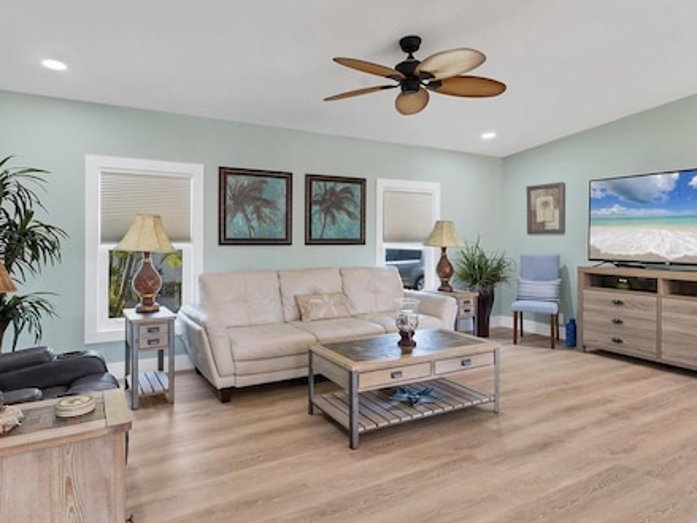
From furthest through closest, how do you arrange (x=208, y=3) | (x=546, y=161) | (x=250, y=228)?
(x=546, y=161) → (x=250, y=228) → (x=208, y=3)

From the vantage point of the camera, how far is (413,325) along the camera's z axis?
126 inches

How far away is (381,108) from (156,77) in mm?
2048

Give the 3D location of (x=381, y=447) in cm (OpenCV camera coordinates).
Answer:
(20, 112, 277)

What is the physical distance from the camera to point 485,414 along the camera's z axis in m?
3.27

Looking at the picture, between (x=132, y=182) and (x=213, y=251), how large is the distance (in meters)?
0.97

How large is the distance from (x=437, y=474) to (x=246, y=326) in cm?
214

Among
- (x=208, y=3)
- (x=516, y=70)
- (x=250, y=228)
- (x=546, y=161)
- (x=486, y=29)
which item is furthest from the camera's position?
(x=546, y=161)

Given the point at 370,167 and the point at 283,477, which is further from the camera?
the point at 370,167

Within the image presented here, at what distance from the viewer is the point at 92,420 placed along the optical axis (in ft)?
5.12

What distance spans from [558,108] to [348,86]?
232cm

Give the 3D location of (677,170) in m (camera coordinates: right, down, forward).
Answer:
(3.26, -0.91, 4.46)

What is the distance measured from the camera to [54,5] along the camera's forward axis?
7.90 ft

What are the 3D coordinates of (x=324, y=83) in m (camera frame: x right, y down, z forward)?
(-0.20, -1.48, 3.64)

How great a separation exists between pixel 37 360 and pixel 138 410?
38.2 inches

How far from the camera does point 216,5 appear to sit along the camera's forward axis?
8.27ft

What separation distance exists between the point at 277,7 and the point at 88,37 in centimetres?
125

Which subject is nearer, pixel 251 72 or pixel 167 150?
pixel 251 72

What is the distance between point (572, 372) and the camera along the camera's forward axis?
427 centimetres

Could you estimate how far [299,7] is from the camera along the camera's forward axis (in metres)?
2.58

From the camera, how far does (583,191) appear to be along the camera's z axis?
211 inches

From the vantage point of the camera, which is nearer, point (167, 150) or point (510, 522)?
point (510, 522)

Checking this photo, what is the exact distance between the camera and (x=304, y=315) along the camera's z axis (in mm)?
4262
